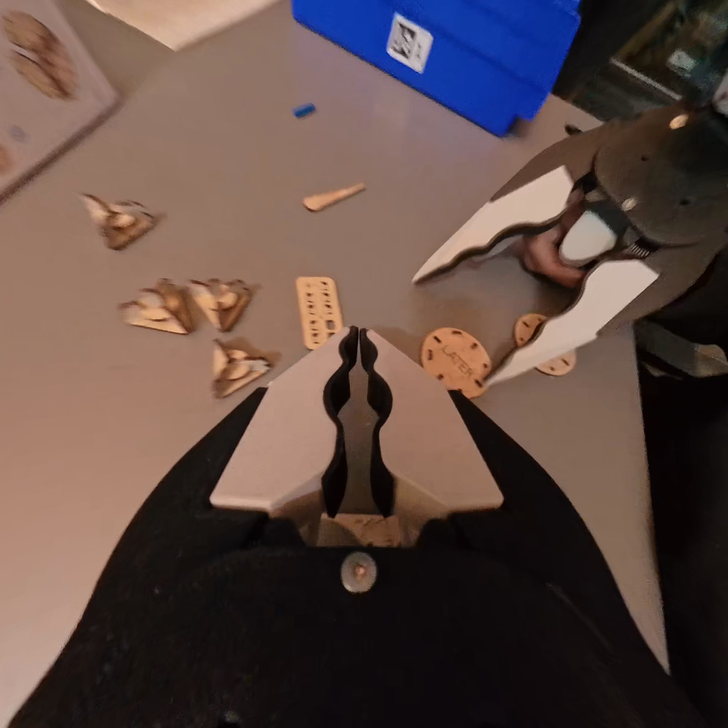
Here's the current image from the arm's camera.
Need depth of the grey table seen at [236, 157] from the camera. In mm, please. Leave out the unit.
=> 234
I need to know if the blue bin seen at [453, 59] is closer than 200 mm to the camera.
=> No.
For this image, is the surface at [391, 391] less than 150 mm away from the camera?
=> Yes.
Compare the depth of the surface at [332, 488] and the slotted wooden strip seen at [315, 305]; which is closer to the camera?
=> surface at [332, 488]
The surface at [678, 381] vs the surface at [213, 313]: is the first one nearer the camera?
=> No.
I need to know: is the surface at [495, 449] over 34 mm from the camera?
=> Yes.
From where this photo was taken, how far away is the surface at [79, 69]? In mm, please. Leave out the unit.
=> 197
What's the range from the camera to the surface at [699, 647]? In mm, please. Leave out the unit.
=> 158
